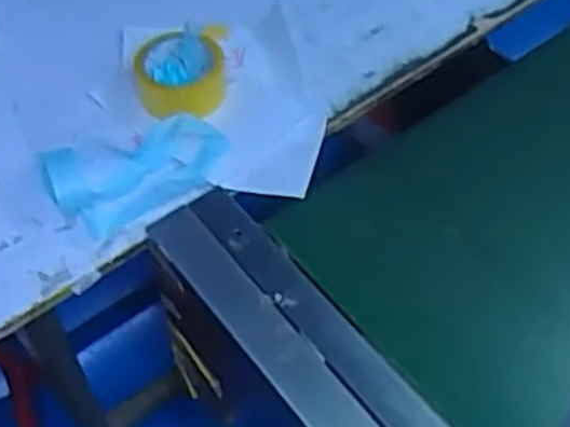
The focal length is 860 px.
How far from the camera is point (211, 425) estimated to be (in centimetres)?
149.3

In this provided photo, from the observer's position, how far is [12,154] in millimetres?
926

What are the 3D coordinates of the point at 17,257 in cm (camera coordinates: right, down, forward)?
(-26.4, 4.3, 84.3)

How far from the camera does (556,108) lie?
86.2cm

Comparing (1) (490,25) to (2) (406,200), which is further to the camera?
(1) (490,25)

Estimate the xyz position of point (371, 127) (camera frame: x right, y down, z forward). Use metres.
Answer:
(0.096, -0.095, 0.949)

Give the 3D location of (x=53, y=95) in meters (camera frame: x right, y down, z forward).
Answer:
(-0.266, -0.136, 0.979)

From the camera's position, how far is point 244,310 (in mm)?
785

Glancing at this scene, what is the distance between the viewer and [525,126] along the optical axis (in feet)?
2.758

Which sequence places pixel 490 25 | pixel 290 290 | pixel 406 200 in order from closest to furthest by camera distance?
pixel 290 290
pixel 406 200
pixel 490 25

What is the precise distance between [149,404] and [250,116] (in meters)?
0.549

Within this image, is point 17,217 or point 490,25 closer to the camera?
point 17,217

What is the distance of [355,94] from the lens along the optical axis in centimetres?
96.8

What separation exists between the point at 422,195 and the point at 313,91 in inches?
7.33

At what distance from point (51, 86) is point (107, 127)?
102 millimetres

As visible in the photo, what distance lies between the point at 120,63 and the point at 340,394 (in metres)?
0.488

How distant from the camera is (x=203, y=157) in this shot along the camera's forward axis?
91.4 centimetres

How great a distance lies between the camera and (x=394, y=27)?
105.2cm

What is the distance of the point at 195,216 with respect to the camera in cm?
84.7

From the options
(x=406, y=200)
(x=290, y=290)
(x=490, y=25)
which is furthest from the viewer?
(x=490, y=25)

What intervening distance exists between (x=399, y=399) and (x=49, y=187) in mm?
412

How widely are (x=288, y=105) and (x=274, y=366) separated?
32.1 centimetres

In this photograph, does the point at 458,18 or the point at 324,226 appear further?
the point at 458,18
